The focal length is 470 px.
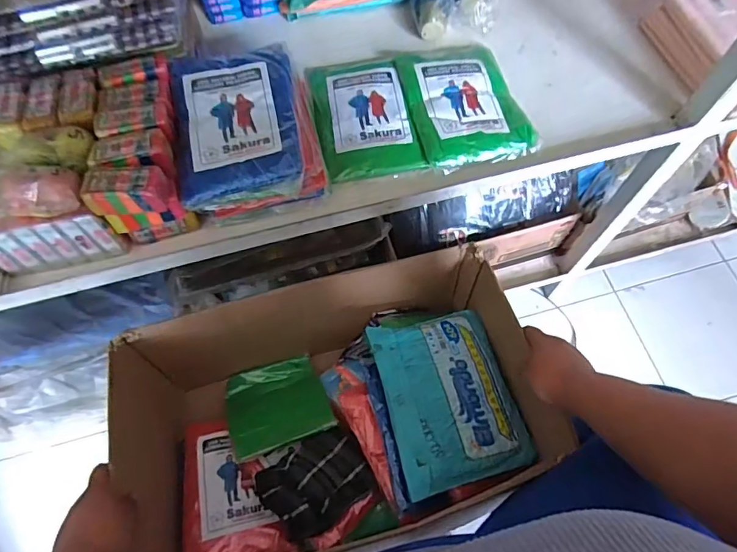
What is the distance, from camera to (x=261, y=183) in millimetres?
521

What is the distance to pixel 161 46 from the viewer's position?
0.59 metres

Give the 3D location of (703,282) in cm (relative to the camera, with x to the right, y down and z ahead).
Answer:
(85.3, 1.6, 120.5)

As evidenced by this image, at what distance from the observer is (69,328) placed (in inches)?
34.62

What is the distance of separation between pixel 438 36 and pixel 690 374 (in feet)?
3.19

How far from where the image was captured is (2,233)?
50.9 cm

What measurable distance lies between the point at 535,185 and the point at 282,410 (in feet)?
2.05

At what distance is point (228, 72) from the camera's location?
0.58 metres

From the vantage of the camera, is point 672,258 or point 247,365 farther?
point 672,258

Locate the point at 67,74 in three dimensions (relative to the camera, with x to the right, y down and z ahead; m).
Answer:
(-0.357, -0.239, 0.561)

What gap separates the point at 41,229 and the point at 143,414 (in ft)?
0.89

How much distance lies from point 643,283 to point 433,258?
0.78 m

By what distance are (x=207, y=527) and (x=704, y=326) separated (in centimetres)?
118.9

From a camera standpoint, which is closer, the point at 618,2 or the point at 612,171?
the point at 618,2

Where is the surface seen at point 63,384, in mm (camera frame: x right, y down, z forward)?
(-595, 211, 923)

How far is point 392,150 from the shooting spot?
0.62 metres

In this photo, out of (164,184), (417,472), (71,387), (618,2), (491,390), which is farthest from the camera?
(71,387)

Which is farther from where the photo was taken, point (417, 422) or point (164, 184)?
point (417, 422)

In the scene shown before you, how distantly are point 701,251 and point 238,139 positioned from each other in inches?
48.48

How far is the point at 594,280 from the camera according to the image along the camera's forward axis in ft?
3.91

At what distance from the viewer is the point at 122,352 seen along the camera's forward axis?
620 millimetres

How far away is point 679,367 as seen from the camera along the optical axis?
111.3cm

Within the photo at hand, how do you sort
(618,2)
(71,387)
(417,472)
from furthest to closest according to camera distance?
1. (71,387)
2. (618,2)
3. (417,472)
